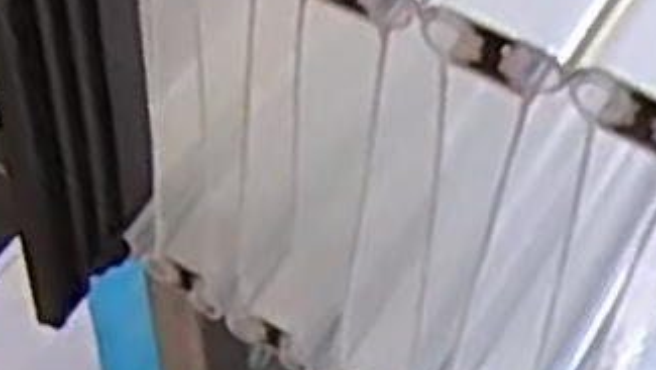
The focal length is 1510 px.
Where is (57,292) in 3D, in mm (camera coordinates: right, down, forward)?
(-36, 14, 203)

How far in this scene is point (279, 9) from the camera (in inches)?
6.21

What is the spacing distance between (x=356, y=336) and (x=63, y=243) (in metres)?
0.040

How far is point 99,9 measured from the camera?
0.183m

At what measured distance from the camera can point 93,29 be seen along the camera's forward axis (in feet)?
0.607

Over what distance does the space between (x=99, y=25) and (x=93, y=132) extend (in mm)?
16

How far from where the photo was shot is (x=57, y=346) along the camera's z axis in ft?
4.606

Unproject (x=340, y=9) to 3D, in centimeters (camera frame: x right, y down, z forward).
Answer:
(0.1, -1.8, 15.1)

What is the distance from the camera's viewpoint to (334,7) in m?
0.151

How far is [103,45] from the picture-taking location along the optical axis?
0.188 metres

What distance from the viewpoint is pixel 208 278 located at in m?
0.210

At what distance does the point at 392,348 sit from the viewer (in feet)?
0.637

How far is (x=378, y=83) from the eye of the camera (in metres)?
0.157

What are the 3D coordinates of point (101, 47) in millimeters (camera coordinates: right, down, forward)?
(-28, -17, 189)
